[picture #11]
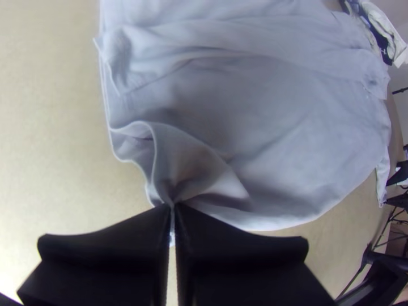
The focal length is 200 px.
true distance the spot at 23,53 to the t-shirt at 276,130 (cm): 24.8
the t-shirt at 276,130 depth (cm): 17.4
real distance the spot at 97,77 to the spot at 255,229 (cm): 18.1
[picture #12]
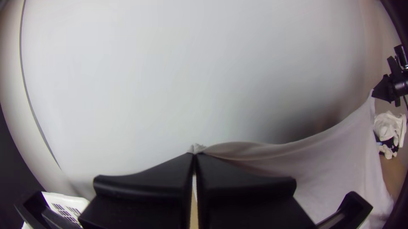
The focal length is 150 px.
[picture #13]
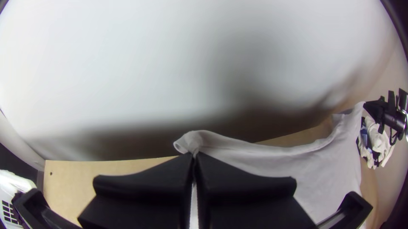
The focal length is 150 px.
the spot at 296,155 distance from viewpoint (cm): 23.6
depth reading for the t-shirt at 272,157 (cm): 22.2
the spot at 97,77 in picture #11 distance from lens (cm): 12.6
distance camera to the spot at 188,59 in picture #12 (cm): 31.9
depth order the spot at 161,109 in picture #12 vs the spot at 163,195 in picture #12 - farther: spot at 161,109 in picture #12
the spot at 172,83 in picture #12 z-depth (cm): 34.4
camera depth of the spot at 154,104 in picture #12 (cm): 36.5
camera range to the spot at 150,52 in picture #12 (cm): 30.4
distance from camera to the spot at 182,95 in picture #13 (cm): 27.8
